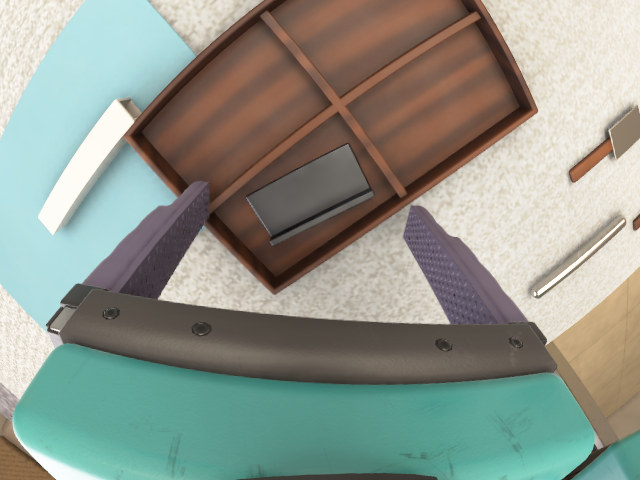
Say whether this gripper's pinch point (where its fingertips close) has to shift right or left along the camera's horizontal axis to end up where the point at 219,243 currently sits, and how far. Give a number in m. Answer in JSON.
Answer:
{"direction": "left", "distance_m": 0.071}

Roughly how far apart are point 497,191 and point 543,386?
20.8cm

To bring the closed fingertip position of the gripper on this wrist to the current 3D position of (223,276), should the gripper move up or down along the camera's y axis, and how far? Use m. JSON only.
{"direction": "down", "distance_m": 0.049}

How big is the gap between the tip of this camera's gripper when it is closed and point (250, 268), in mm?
64

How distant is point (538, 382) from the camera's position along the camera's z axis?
6.3 centimetres

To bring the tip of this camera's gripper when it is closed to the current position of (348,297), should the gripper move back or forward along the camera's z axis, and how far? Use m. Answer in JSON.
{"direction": "forward", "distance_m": 0.067}

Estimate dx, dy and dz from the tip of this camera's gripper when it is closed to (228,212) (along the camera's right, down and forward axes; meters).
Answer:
(-0.059, -0.001, 0.023)

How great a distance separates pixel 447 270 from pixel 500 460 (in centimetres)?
10.9

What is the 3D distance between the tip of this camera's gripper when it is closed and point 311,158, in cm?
3.6

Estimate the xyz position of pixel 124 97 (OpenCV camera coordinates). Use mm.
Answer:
(-138, -100, 188)

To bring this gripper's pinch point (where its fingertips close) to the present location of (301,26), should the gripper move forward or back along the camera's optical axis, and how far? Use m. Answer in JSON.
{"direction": "back", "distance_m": 0.032}

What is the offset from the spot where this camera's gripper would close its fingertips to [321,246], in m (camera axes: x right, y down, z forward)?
(0.008, 0.024, 0.036)

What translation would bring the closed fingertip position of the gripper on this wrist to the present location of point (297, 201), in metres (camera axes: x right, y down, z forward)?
(-0.009, -0.007, 0.018)

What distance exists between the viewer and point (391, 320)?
11.34 inches

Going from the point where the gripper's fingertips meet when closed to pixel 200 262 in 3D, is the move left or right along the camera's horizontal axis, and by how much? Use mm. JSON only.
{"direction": "left", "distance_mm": 90}

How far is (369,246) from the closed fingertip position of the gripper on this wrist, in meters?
0.068

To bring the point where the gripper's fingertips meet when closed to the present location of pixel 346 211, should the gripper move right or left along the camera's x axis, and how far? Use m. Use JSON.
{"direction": "right", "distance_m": 0.025}

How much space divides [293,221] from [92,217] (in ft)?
0.558

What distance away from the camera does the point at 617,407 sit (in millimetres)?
2130

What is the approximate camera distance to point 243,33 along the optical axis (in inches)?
6.89
